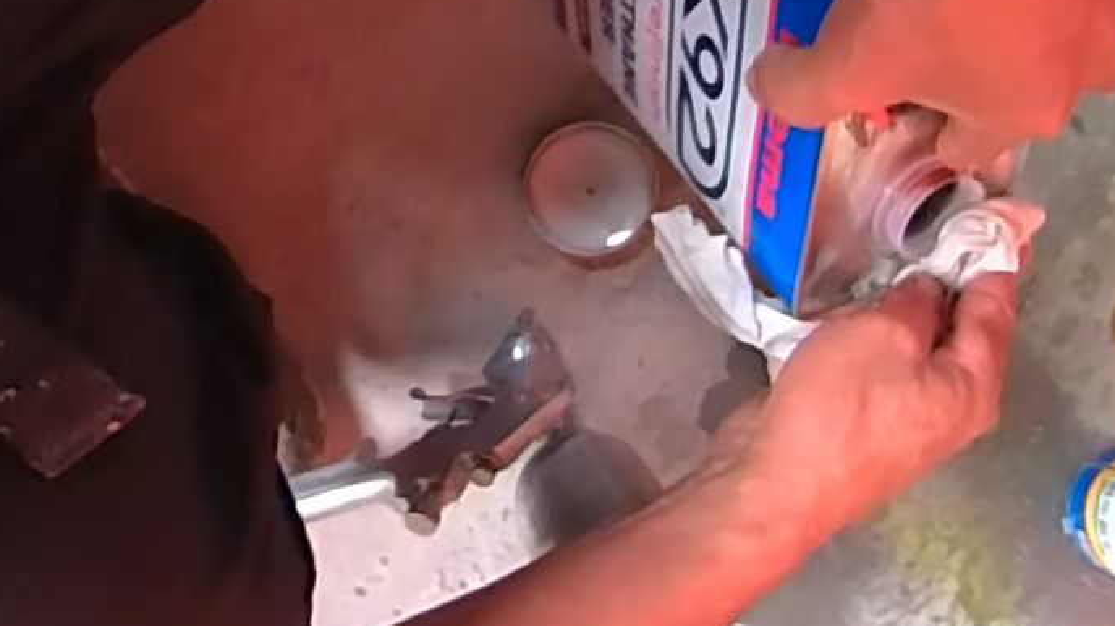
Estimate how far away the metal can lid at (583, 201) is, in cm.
60.1
